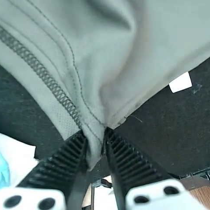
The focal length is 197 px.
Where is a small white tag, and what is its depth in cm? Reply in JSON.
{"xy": [181, 82], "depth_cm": 15.1}
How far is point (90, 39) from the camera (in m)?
0.133
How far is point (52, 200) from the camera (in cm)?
8.1
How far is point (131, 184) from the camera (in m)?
0.093
